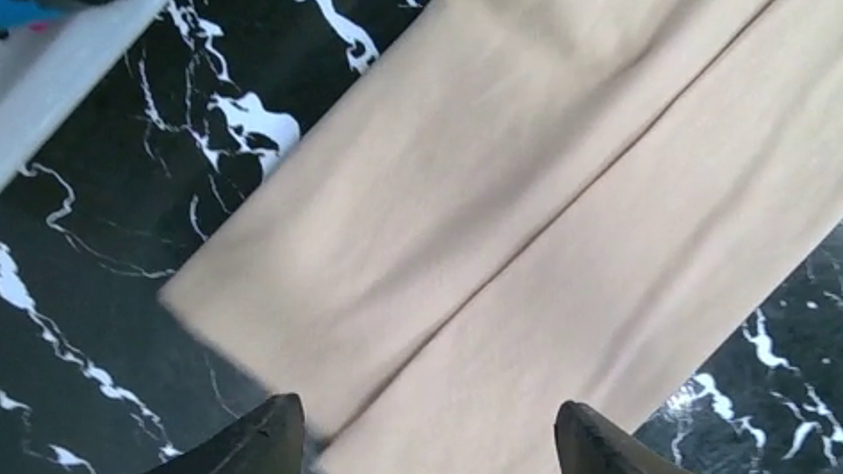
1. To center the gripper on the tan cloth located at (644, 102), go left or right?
right
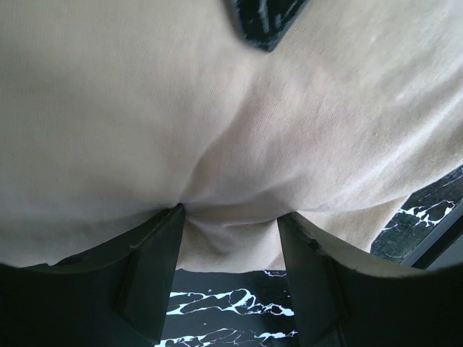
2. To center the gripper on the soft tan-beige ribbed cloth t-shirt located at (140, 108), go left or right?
left
